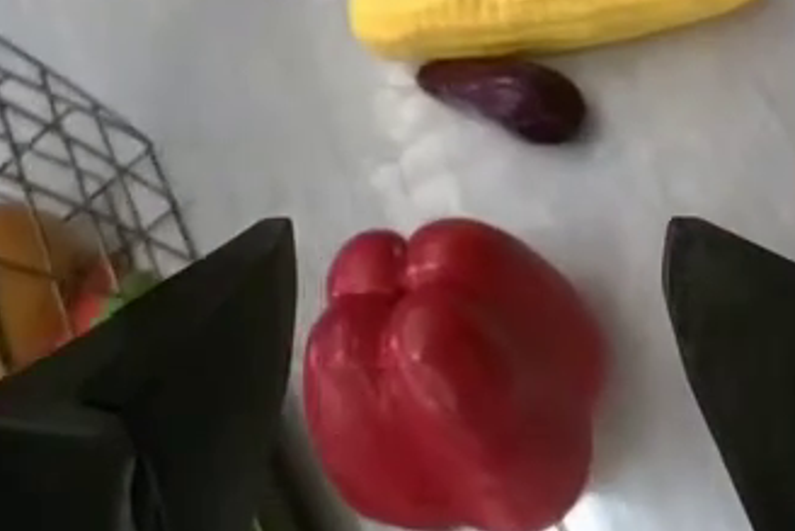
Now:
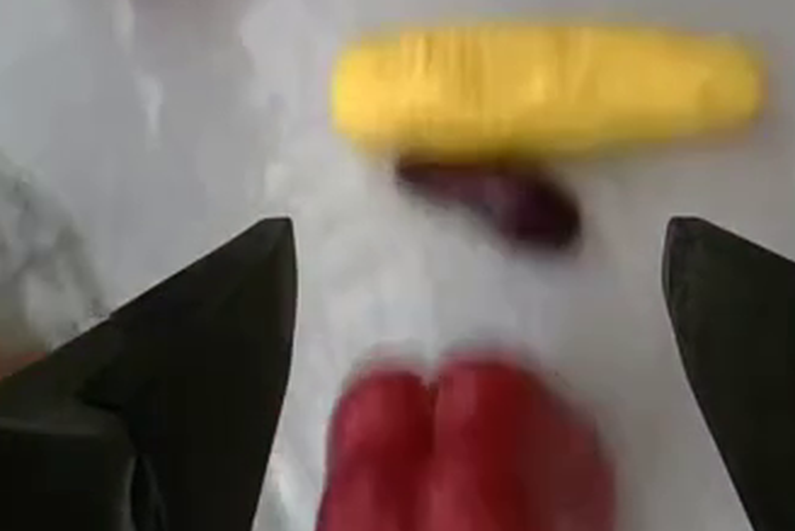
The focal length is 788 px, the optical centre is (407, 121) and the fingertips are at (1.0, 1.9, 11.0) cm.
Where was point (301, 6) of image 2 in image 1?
out of view
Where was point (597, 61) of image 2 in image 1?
out of view
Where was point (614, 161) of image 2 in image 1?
[621, 50]
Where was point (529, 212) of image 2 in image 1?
[537, 108]
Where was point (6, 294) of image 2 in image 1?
[96, 204]
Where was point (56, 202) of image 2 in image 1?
[128, 124]
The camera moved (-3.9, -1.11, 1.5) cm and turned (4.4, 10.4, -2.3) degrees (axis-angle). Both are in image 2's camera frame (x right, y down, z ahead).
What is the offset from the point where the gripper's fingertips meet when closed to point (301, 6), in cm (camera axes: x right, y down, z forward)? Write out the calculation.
Match in image 1: out of view, so can't triangulate
Depth: about 27.5 cm
Right of the camera = (x - centre x) * depth / focal length = (301 - 407) * 27.5 / 788 = -3.7 cm
Down from the camera = (y - centre y) * depth / focal length = (6 - 121) * 27.5 / 788 = -4.0 cm
Offset = (right, down, depth) - fingertips = (-3.7, -4.0, 27.5) - (1.0, 1.9, 11.0) = (-4.7, -5.9, 16.5) cm
Between the fingers? no
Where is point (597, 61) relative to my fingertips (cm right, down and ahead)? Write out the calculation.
Match in image 1: out of view, so can't triangulate
Depth: about 20.8 cm
Right of the camera = (x - centre x) * depth / focal length = (597 - 407) * 20.8 / 788 = 5.0 cm
Down from the camera = (y - centre y) * depth / focal length = (61 - 121) * 20.8 / 788 = -1.6 cm
Offset = (right, down, depth) - fingertips = (5.0, -1.6, 20.8) - (1.0, 1.9, 11.0) = (4.0, -3.5, 9.8) cm
Between the fingers? no
